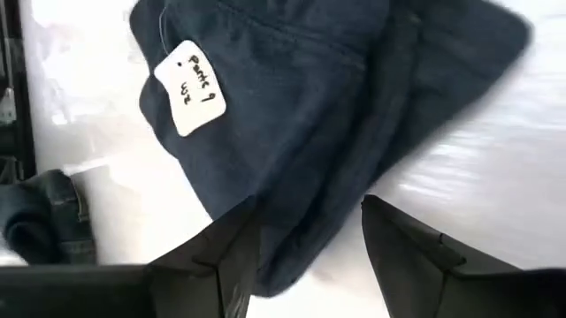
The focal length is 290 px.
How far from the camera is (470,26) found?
10.3 cm

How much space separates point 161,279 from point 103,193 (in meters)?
0.363

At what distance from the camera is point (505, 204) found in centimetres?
10.3

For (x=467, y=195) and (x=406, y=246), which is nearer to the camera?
(x=406, y=246)

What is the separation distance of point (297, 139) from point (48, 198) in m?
0.355

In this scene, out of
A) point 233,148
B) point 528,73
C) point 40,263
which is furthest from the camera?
point 40,263

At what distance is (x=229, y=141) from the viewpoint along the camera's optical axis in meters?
0.151

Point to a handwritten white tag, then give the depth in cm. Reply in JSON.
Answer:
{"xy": [189, 87], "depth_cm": 16.6}

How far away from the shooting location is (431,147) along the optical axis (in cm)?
11.6

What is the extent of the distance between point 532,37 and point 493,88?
0.73 inches

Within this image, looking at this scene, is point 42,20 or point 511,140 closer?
point 511,140

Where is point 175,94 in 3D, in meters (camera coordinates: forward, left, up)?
(0.172, 0.065, 0.040)

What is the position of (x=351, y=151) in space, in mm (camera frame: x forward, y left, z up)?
(123, -29, 4)

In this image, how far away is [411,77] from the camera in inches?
4.47

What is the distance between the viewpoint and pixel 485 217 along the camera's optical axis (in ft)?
0.351

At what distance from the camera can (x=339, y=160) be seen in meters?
0.126

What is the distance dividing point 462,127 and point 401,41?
0.041 m

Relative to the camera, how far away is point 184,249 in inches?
2.56
